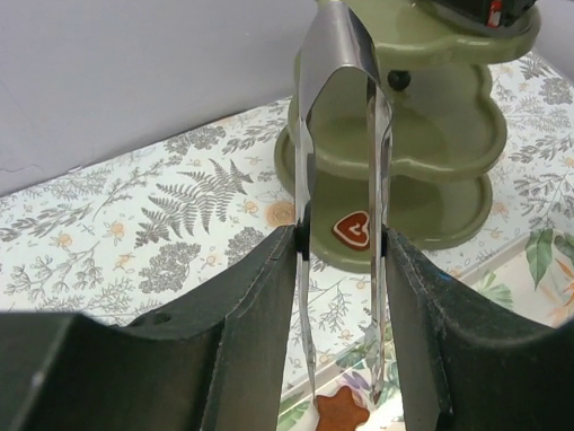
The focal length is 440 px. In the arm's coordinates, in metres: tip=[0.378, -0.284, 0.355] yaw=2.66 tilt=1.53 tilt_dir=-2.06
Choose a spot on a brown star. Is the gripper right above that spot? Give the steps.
Brown star: at (340, 413)
Spot straight below the gripper: (321, 415)
Error right in the image ≈ 0.017 m
Error up in the image ≈ 0.002 m
Image right, in the arm's axes = (cos(yaw), sin(yaw)) = (cos(2.66), sin(2.66)) = (-0.886, 0.463)
Image up, in the arm's axes = (-sin(yaw), cos(yaw)) = (-0.463, -0.886)
Move = error right × image right + error up × image up = 0.017 × (-0.886, 0.463) + 0.002 × (-0.463, -0.886) = (-0.016, 0.006) m
Target = tip + move = (0.378, -0.284) + (-0.016, 0.006) = (0.362, -0.278) m
Distance to move = √((-0.016)² + 0.006²) = 0.017 m
Lined up (within 0.02 m)? 0.017 < 0.02, so yes
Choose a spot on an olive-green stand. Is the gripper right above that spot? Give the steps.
Olive-green stand: at (450, 130)
Spot straight below the gripper: (321, 415)
Error right in the image ≈ 0.117 m
Error up in the image ≈ 0.235 m
Image right, in the arm's axes = (cos(yaw), sin(yaw)) = (cos(2.66), sin(2.66)) = (-0.886, 0.463)
Image up, in the arm's axes = (-sin(yaw), cos(yaw)) = (-0.463, -0.886)
Move = error right × image right + error up × image up = 0.117 × (-0.886, 0.463) + 0.235 × (-0.463, -0.886) = (-0.212, -0.154) m
Target = tip + move = (0.378, -0.284) + (-0.212, -0.154) = (0.166, -0.438) m
Distance to move = √((-0.212)² + (-0.154)²) = 0.262 m
Lined up (within 0.02 m)? 0.262 ≥ 0.02, so no
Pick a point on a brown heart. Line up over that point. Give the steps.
Brown heart: at (350, 229)
Spot straight below the gripper: (321, 415)
Error right in the image ≈ 0.027 m
Error up in the image ≈ 0.198 m
Image right, in the arm's axes = (cos(yaw), sin(yaw)) = (cos(2.66), sin(2.66)) = (-0.886, 0.463)
Image up, in the arm's axes = (-sin(yaw), cos(yaw)) = (-0.463, -0.886)
Move = error right × image right + error up × image up = 0.027 × (-0.886, 0.463) + 0.198 × (-0.463, -0.886) = (-0.116, -0.163) m
Target = tip + move = (0.378, -0.284) + (-0.116, -0.163) = (0.262, -0.447) m
Distance to move = √((-0.116)² + (-0.163)²) = 0.200 m
Lined up before the move (within 0.02 m)? 0.200 ≥ 0.02, so no
